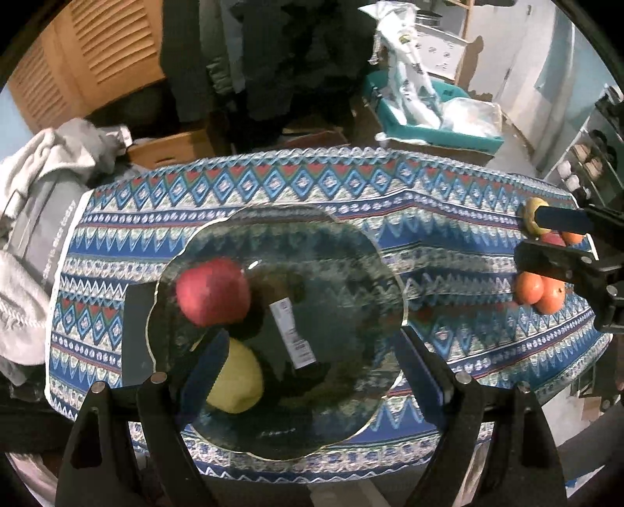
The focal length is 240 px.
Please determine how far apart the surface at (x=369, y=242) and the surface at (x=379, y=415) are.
approximately 16.9 cm

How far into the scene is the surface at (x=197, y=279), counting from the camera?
approximately 19.1 cm

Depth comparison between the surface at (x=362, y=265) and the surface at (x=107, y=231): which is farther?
the surface at (x=107, y=231)

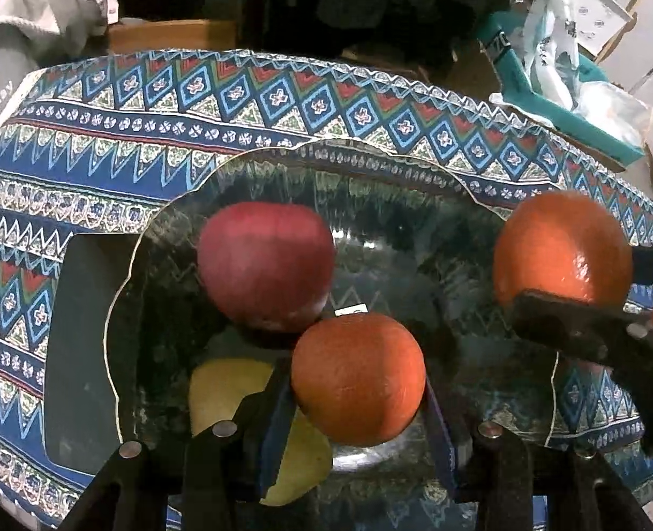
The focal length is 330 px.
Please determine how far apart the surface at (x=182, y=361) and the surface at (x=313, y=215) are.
approximately 11.6 cm

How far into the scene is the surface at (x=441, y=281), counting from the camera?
approximately 21.5 cm

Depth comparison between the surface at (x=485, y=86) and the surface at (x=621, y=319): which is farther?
the surface at (x=485, y=86)

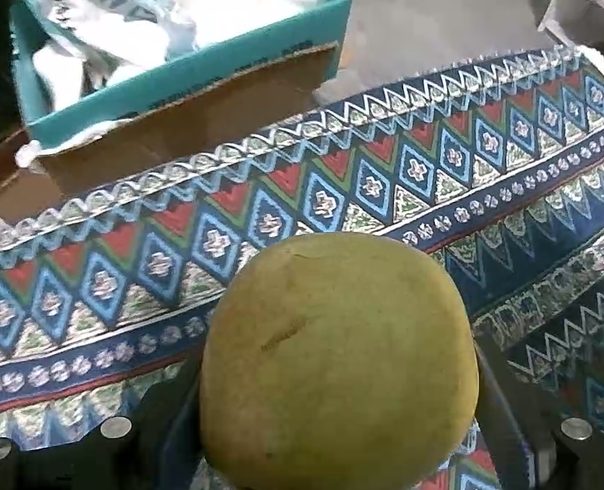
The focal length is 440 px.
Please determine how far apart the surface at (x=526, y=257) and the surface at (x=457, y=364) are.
approximately 22.8 cm

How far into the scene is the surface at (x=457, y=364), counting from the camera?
approximately 8.3 cm

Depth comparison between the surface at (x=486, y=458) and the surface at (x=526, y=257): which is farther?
the surface at (x=526, y=257)

